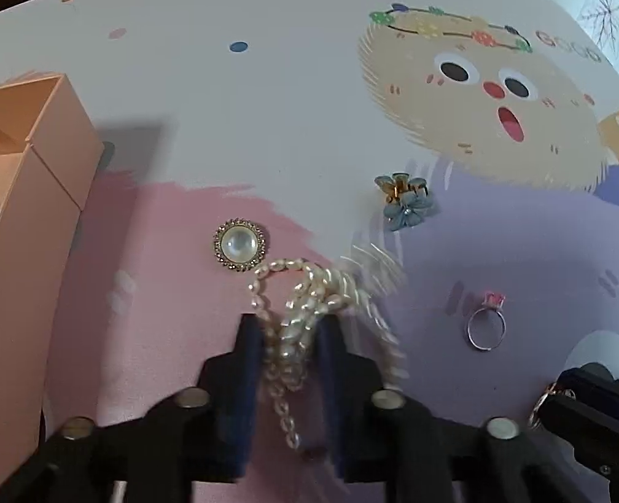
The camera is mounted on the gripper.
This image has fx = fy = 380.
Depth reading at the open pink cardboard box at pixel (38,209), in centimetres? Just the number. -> 11.0
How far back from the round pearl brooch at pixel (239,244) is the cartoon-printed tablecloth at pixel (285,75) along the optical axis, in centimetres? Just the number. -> 4.0
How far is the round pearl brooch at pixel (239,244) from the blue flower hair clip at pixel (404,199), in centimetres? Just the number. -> 6.5
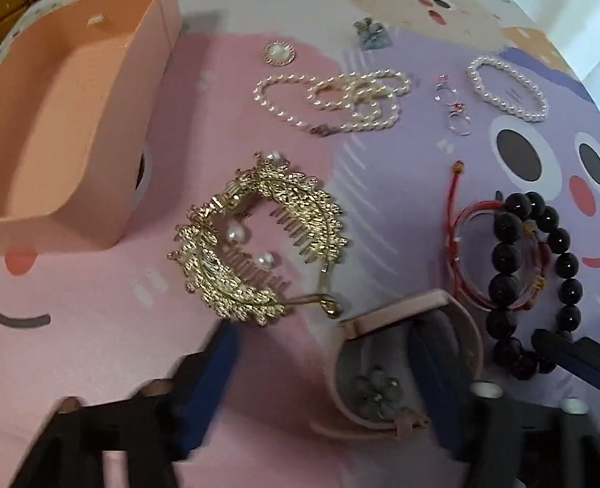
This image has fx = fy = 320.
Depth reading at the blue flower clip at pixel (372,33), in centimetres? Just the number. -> 17.8
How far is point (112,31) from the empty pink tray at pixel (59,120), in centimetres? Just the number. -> 8.4
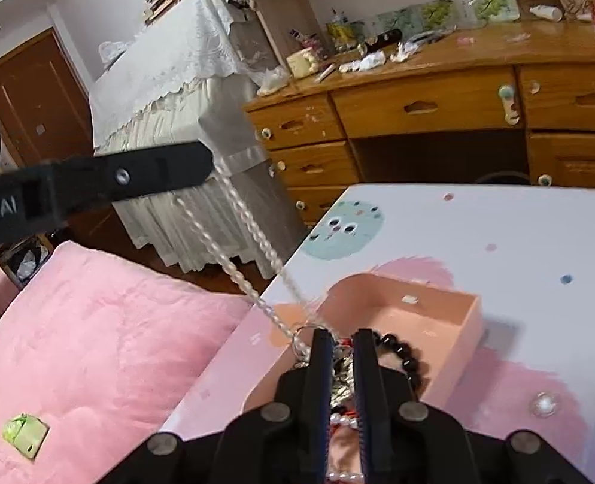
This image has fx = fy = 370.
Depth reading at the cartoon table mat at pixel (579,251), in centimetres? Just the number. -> 27.5
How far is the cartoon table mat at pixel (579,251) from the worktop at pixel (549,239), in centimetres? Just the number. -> 3.6
